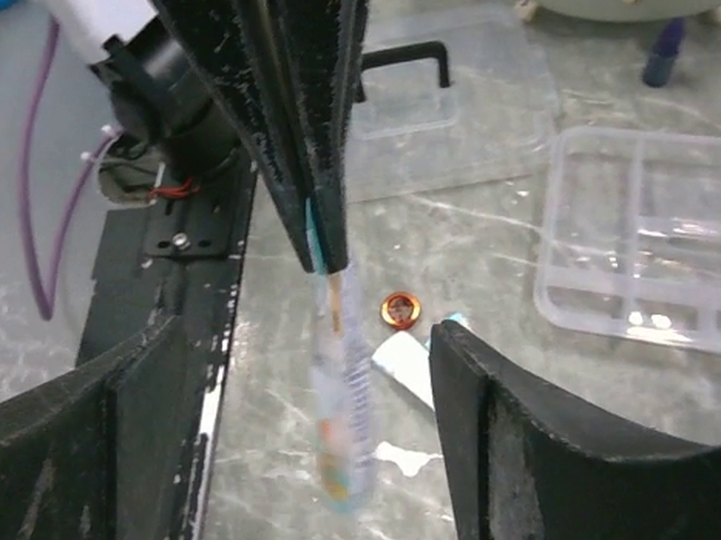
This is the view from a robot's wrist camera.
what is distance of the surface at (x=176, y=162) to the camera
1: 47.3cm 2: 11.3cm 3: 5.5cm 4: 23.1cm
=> 1
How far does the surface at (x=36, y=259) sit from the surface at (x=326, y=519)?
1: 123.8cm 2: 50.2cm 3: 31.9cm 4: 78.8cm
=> 3
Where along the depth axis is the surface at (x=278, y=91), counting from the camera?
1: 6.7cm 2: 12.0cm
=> 2
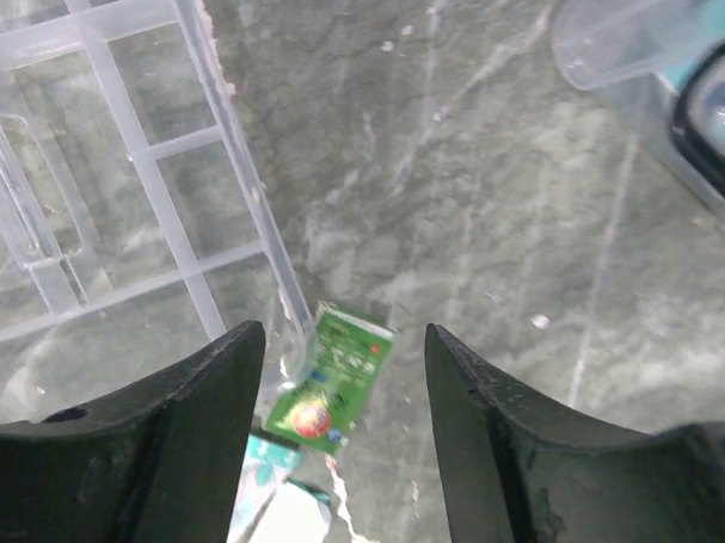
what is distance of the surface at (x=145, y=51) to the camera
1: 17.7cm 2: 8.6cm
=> 1
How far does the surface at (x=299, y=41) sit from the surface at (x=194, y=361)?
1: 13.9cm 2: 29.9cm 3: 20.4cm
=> 1
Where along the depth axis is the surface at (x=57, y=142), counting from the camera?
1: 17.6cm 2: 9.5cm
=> 1
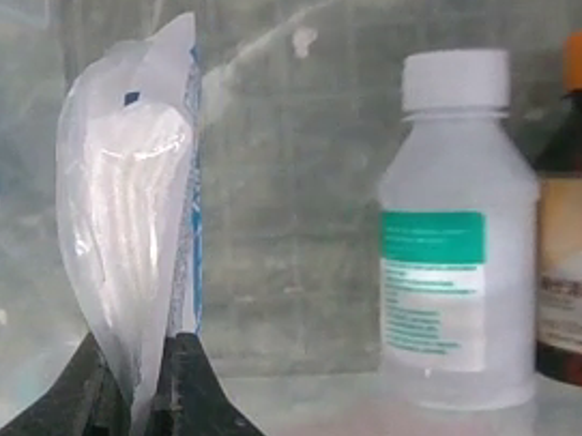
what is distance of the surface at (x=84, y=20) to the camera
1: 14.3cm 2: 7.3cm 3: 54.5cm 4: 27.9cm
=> 4
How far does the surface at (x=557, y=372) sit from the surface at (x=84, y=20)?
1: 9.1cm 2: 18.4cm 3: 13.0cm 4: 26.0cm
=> 2
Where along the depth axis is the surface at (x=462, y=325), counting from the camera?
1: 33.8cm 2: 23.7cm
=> 2
